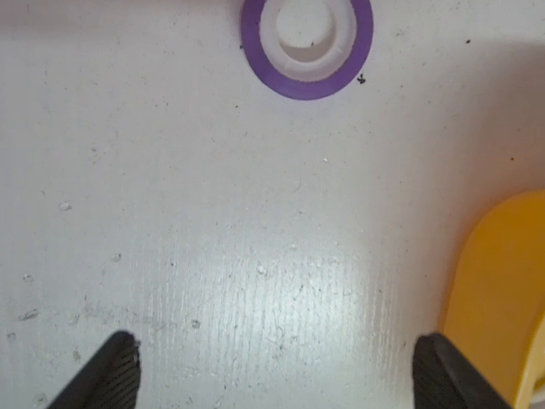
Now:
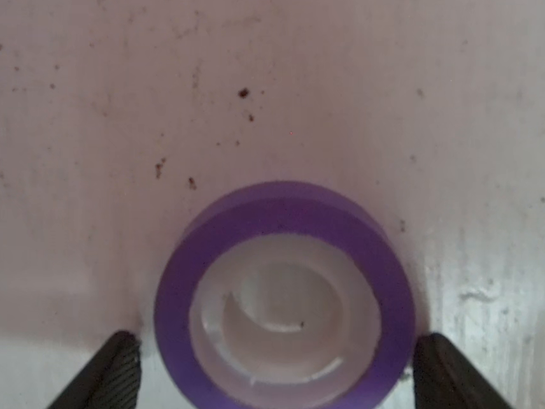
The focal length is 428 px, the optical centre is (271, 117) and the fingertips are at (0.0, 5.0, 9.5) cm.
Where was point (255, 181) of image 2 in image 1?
out of view
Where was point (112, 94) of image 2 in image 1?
out of view
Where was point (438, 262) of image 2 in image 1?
[383, 13]
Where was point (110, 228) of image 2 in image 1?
out of view
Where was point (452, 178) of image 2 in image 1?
out of view
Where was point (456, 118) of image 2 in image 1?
out of view
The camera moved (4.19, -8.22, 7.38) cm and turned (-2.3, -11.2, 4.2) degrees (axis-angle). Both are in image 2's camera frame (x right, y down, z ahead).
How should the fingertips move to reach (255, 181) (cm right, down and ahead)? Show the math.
Same point in image 1: out of view, so can't triangulate
Depth by eye ~ 9.1 cm
Right of the camera = (x - centre x) * depth / focal length = (255 - 271) * 9.1 / 428 = -0.3 cm
Down from the camera = (y - centre y) * depth / focal length = (181 - 117) * 9.1 / 428 = 1.4 cm
From the fingertips = (right, down, depth) - fingertips = (-0.3, 1.4, 9.1) - (0.0, 5.0, 9.5) = (-0.3, -3.6, -0.4) cm
Between the fingers? no
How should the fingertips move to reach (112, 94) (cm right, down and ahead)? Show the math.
Same point in image 1: out of view, so can't triangulate
Depth by eye ~ 8.8 cm
Right of the camera = (x - centre x) * depth / focal length = (112 - 271) * 8.8 / 428 = -3.3 cm
Down from the camera = (y - centre y) * depth / focal length = (94 - 117) * 8.8 / 428 = -0.5 cm
From the fingertips = (right, down, depth) - fingertips = (-3.3, -0.5, 8.8) - (0.0, 5.0, 9.5) = (-3.3, -5.5, -0.7) cm
Between the fingers? no
